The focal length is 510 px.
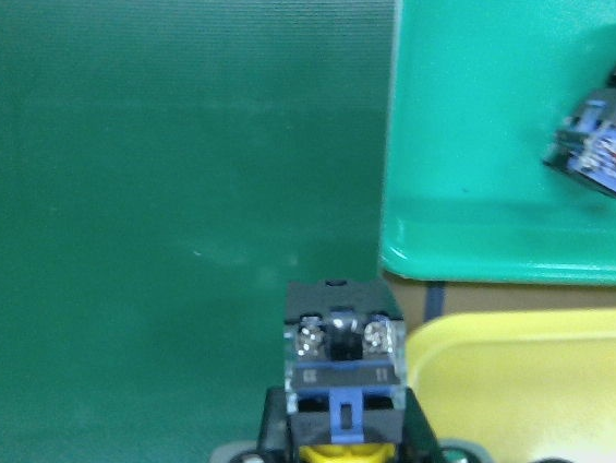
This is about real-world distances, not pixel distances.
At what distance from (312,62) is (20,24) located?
86 mm

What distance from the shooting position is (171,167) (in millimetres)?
160

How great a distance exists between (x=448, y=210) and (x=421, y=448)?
0.146 metres

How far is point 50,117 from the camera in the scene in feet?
0.502

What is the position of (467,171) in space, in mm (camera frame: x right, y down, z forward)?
(74, -28, 239)

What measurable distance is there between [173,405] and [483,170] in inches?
6.66

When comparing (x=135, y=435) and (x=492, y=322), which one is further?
(x=492, y=322)

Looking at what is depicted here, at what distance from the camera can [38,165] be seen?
0.511 feet

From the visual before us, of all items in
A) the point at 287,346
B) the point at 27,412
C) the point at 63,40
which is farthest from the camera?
the point at 27,412

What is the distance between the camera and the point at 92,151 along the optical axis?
157 millimetres

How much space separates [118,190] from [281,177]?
52mm

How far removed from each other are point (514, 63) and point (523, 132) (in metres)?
0.031

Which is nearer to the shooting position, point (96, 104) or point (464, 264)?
point (96, 104)

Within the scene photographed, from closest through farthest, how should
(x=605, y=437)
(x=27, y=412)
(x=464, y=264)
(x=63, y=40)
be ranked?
(x=63, y=40) < (x=27, y=412) < (x=464, y=264) < (x=605, y=437)

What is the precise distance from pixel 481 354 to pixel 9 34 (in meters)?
0.242

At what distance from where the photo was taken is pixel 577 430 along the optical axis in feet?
0.912

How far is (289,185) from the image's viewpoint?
0.164 m

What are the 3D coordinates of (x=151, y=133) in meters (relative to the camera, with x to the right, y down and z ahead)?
(-0.049, -0.030, 0.157)

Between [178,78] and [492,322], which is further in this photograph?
[492,322]

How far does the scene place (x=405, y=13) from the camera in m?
0.218

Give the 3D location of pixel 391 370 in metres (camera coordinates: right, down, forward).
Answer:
(0.020, 0.033, 0.119)

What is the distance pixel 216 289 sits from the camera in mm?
170

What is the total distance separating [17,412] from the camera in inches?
6.82
